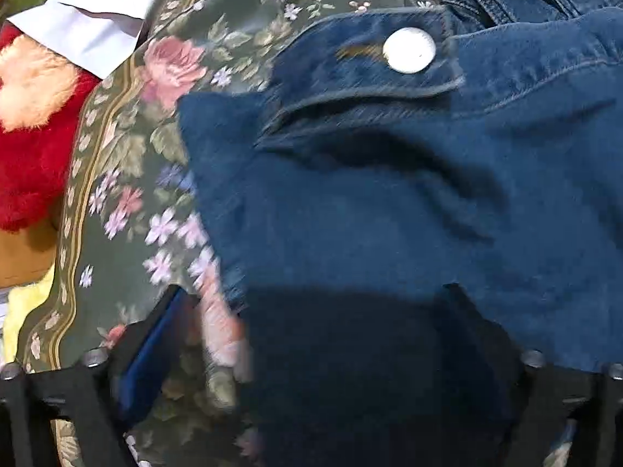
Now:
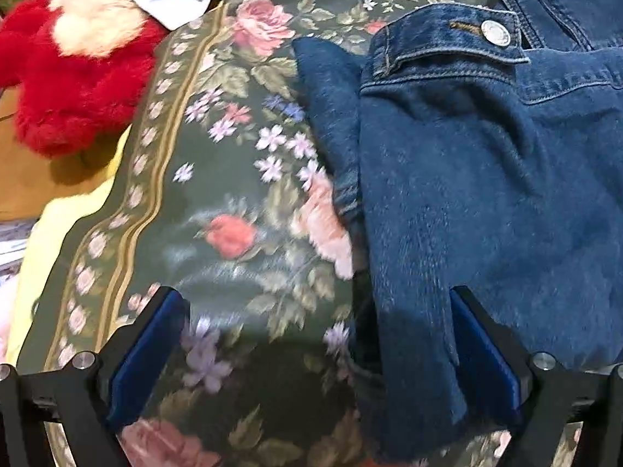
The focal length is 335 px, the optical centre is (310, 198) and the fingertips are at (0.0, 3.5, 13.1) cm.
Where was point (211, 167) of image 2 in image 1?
[107, 270]
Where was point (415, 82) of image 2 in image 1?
[306, 136]
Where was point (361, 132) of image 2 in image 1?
[246, 212]
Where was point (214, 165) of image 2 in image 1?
[108, 267]
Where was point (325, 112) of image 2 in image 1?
[203, 196]
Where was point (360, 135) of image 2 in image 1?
[244, 217]
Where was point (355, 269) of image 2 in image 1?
[257, 372]
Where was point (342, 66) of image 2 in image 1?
[228, 124]
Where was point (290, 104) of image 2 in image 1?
[188, 174]
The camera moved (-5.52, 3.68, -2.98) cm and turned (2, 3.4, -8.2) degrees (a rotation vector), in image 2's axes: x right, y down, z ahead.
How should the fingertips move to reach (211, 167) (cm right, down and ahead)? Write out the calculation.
Same point in image 1: (107, 270)
Lens distortion: too large to triangulate
Depth ≈ 14.9 cm
Right of the camera ≈ -4.6 cm
Down from the camera ≈ -1.4 cm
Offset = (right, down, depth) − fingertips = (-4.6, -1.4, 14.9) − (0.0, 3.5, 13.1) = (-4.6, -4.9, 1.8) cm
Would the fingertips close on that exact spot? no
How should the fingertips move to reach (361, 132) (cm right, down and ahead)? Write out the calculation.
Same point in image 1: (246, 212)
Lens distortion: small
With the camera's turn undone = (246, 212) rotated by (-2, -3.4, 8.2) degrees = (223, 213)
Parallax in x = 223 − 361 = -138 px
Pixels from centre = 223 − 310 = -87 px
Depth = (focal length × move right − pixels from centre × move ahead) ÷ parallax = (335 × (-5.52) − (-87) × (-2.98)) ÷ (-138) = (-1849.2 − 259.26) ÷ (-138) = -2108.46 ÷ (-138) = 15.3 cm
Right of the camera = (x − centre x) × depth ÷ focal length = (361 − 310) × 15.3 ÷ 335 = 2.3 cm
Down from the camera = (y − centre y) × depth ÷ focal length = (132 − 198) × 15.3 ÷ 335 = -3.0 cm
Offset = (right, down, depth) − fingertips = (2.3, -3.0, 15.3) − (0.0, 3.5, 13.1) = (2.3, -6.5, 2.2) cm
Would the fingertips close on that exact spot? no
